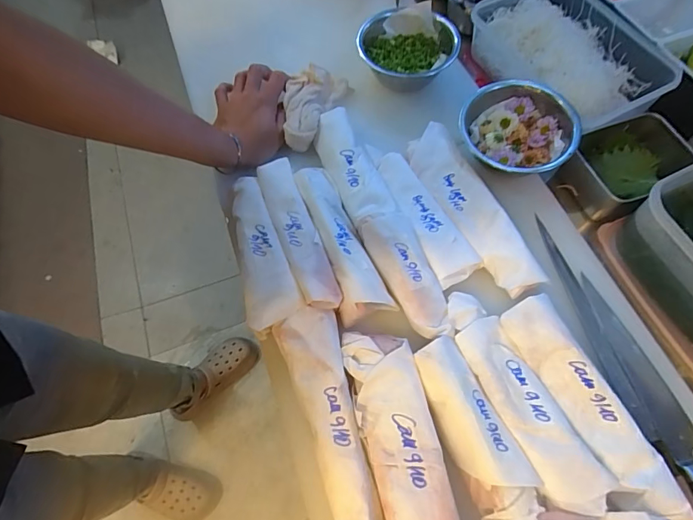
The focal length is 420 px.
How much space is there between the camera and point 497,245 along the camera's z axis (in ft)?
1.53

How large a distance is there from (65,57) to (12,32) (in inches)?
1.34

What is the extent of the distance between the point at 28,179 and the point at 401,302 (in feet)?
6.01

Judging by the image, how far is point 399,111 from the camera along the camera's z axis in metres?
0.57

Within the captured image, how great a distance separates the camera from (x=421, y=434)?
37.4 centimetres

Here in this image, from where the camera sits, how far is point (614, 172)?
1.789 ft

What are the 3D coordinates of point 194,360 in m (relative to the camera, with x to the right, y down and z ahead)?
(-0.482, 0.320, 1.335)

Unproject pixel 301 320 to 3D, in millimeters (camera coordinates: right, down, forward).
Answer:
(-44, 60, 417)

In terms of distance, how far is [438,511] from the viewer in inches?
13.76

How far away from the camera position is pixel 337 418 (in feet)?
1.26

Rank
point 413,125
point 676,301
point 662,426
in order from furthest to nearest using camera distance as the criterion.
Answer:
point 413,125, point 676,301, point 662,426

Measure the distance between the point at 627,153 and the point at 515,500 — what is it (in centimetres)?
44.4

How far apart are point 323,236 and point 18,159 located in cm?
183.8

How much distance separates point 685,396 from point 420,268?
297 millimetres

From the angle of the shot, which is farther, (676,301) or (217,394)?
(217,394)

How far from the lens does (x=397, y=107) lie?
0.58 metres

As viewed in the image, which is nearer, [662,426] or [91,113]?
[91,113]

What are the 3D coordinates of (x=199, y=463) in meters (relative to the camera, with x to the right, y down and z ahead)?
(-0.422, 0.581, 1.207)

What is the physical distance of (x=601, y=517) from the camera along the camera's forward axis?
0.35m

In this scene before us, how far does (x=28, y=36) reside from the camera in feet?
0.97

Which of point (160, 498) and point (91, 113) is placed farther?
point (160, 498)

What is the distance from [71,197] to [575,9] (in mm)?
1715

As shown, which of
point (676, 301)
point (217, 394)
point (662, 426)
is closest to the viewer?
point (662, 426)
